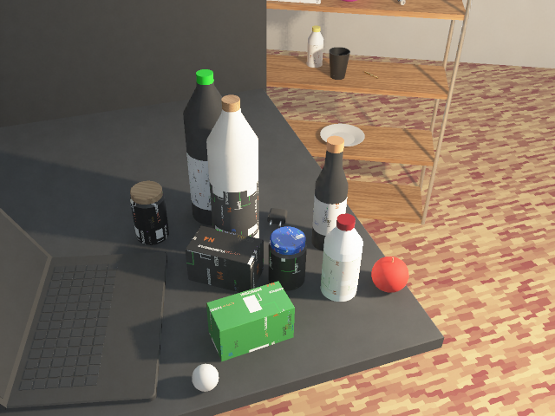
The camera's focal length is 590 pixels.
- Report the point-to-point distance between the box located at 225,259 and the plug located at 277,217. I need it in centimetres.
- 21.4 centimetres
- Give the 3D distance separating the point at 216,284 and the bottle located at 342,260. I need it in centimetres.
- 23.5 centimetres
- Can you tell me whether the box located at 225,259 or the plug located at 277,217 is closer to the camera?
- the box
- Estimate the true distance between the point at 368,302 and the point at 42,257. I need it in centimetres.
- 58.9 centimetres
